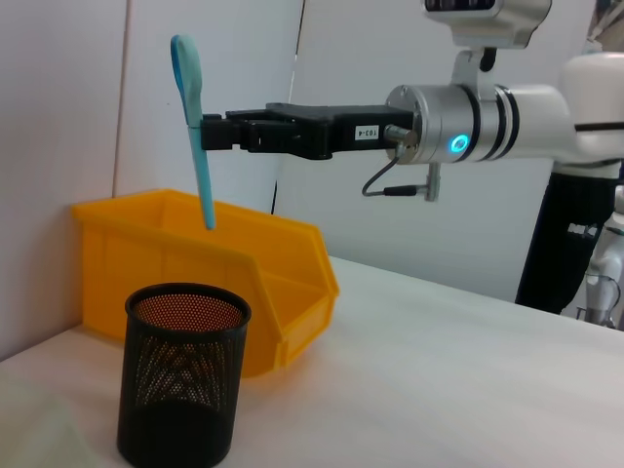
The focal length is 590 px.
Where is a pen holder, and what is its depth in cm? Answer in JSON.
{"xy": [183, 376], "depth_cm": 37.3}
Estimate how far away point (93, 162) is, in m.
0.542
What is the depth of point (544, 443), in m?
0.499
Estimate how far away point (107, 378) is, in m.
0.490
